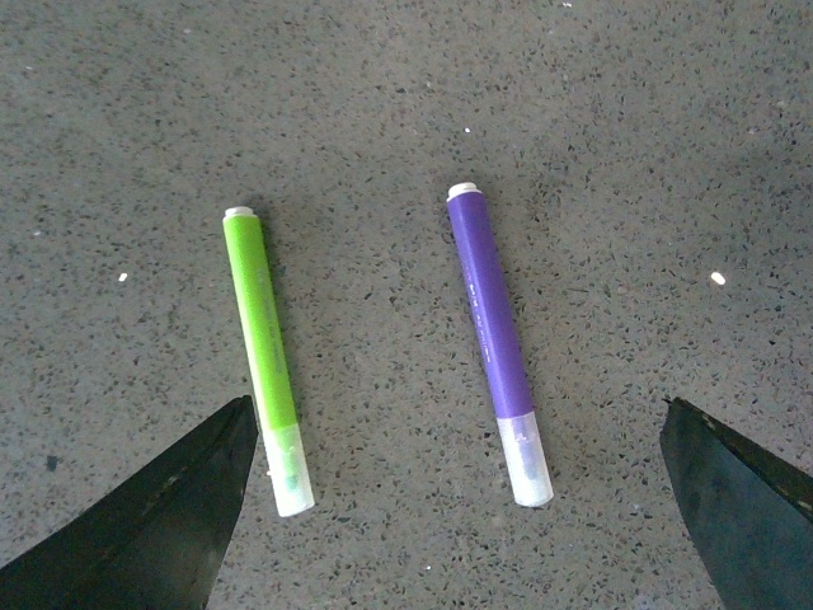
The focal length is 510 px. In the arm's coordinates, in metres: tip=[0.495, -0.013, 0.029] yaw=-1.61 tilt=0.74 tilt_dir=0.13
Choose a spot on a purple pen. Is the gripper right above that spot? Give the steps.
Purple pen: at (487, 291)
Where the gripper would land: (464, 419)
Offset right in the picture ≈ 0.010 m
Offset up in the picture ≈ 0.050 m
Picture right, in the arm's axes = (cos(yaw), sin(yaw)) = (cos(-1.61), sin(-1.61)) = (-0.039, -0.999)
Picture up, in the arm's axes = (-sin(yaw), cos(yaw)) = (0.999, -0.039)
Move = offset right × picture right + offset up × picture up = 0.010 × (-0.039, -0.999) + 0.050 × (0.999, -0.039) = (0.050, -0.012) m
New position = tip + move = (0.495, -0.013) + (0.050, -0.012) = (0.545, -0.025) m
Distance to move = √(0.050² + (-0.012)²) = 0.051 m
Lined up (within 0.02 m)? 0.051 ≥ 0.02, so no
